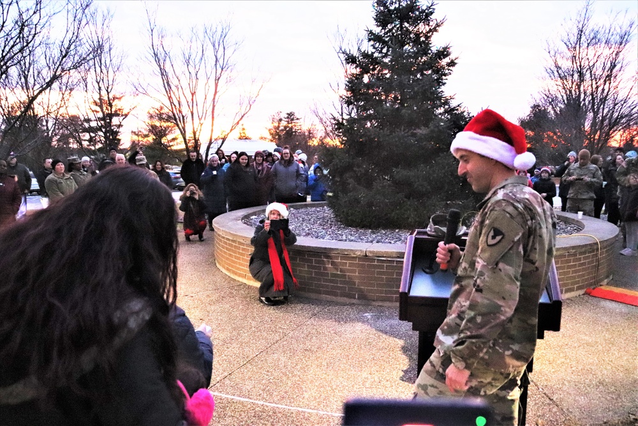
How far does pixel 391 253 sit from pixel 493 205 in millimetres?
3375

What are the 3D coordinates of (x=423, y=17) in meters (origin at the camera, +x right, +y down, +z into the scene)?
(1.79, -3.32, 7.75)

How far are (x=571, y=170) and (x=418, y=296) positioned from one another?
27.9 ft

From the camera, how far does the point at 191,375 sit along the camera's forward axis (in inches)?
60.0

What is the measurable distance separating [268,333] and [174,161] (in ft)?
101

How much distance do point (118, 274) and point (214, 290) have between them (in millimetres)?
4961

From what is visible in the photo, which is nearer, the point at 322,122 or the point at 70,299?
the point at 70,299

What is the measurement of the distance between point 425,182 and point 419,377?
507 cm

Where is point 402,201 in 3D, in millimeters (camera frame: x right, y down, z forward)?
(1324, -181, 7191)

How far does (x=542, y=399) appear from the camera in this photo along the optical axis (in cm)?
329

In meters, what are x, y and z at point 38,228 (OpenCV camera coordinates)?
(-0.72, 0.04, 1.17)

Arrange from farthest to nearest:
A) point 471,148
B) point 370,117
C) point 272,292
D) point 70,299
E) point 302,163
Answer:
point 302,163 → point 370,117 → point 272,292 → point 471,148 → point 70,299

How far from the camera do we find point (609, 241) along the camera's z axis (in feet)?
19.8

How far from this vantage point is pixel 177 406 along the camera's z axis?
1221 mm

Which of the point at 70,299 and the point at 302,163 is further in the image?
the point at 302,163

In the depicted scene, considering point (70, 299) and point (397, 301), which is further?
point (397, 301)

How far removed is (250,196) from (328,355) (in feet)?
20.9

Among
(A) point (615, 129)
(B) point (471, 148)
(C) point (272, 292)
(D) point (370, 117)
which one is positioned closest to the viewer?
(B) point (471, 148)

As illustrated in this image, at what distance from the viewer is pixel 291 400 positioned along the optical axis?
10.8 feet

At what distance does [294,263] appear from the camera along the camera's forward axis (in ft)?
18.5

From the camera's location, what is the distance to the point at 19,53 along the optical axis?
745 cm

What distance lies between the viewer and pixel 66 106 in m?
14.0

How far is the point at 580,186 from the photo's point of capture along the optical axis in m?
9.30
